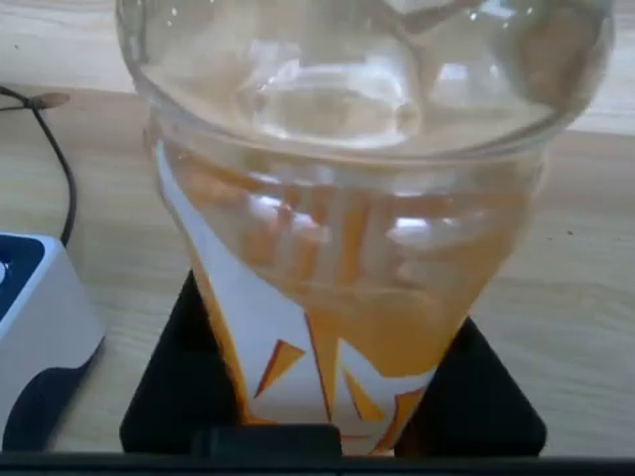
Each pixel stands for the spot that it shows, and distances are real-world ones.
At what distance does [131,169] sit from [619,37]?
15.58 inches

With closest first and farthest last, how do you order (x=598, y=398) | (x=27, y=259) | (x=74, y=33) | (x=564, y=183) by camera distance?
(x=27, y=259) < (x=598, y=398) < (x=564, y=183) < (x=74, y=33)

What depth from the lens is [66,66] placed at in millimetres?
455

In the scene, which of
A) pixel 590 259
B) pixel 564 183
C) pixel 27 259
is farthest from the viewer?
pixel 564 183

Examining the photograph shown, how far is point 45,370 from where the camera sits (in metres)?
0.159

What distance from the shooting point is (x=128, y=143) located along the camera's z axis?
14.56 inches

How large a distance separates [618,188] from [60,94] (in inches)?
21.10

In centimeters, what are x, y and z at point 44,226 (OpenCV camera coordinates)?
(-18.6, -0.8, 27.7)

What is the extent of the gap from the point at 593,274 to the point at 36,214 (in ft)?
1.189

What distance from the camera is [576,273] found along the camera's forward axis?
0.886ft

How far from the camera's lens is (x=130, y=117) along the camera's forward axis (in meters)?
0.413

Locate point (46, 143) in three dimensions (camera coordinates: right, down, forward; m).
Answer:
(-0.245, -0.086, 0.368)

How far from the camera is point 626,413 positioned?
20.3cm

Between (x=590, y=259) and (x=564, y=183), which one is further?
(x=564, y=183)

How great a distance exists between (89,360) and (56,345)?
1.11 inches

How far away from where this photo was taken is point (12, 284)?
149mm

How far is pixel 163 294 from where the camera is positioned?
0.775 feet

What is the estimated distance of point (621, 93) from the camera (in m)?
0.382

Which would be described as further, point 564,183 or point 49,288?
point 564,183

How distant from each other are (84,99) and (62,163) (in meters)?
0.141

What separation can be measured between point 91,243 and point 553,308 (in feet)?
0.906

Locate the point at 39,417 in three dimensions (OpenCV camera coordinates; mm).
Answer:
(-108, 70, 157)
